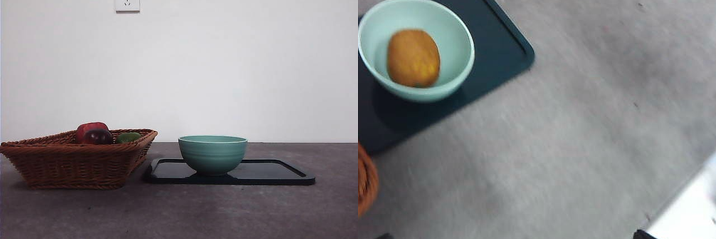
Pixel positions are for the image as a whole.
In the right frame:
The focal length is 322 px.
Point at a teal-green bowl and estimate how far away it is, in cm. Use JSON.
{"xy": [451, 35], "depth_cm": 39.2}
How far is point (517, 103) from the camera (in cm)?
42.5
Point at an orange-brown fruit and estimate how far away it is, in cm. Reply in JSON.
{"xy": [414, 56], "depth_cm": 35.5}
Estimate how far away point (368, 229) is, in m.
0.329
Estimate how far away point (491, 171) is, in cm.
38.3
